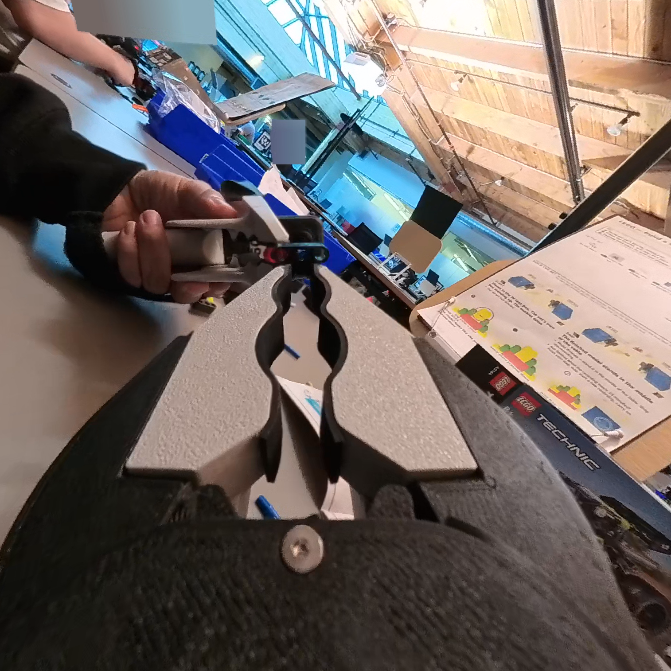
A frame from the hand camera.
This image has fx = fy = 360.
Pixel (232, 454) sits 7 centimeters from the camera.
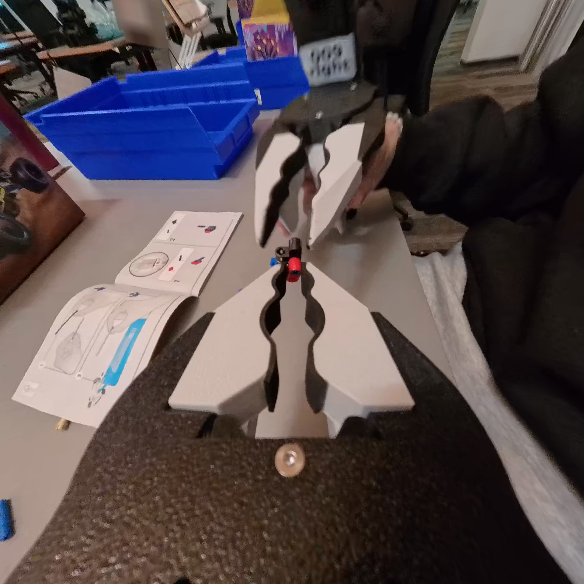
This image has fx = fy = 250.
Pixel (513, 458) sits 19 centimeters from the camera.
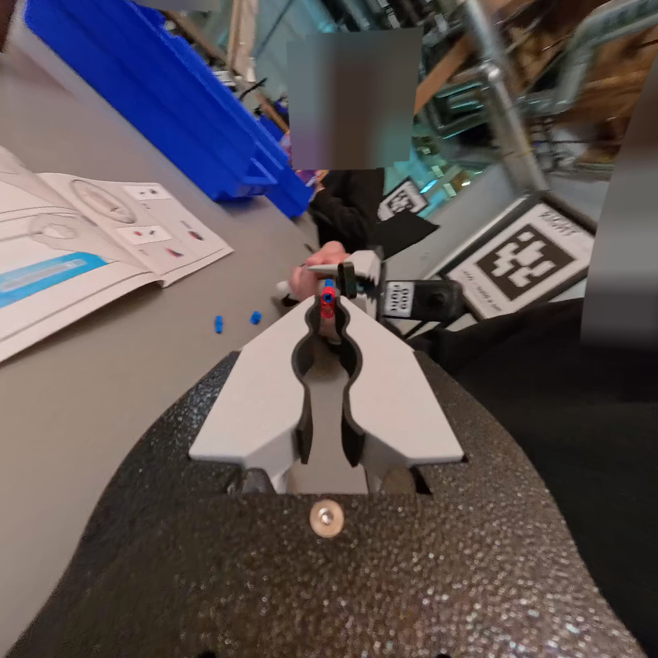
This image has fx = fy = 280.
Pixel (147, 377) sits 16 centimeters from the camera.
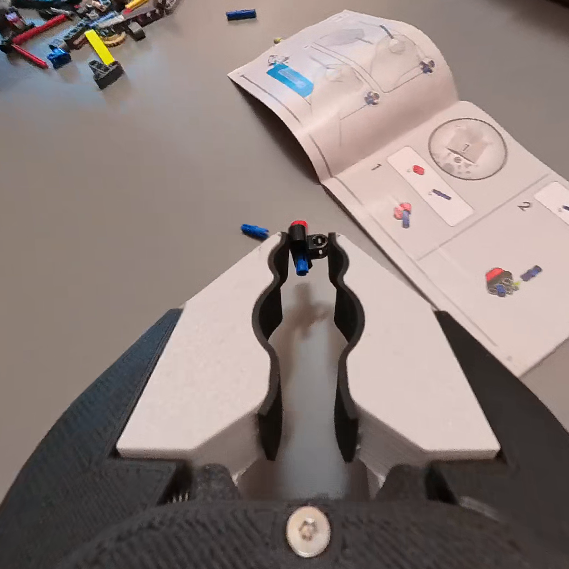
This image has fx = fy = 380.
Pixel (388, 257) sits 19 centimeters from the camera.
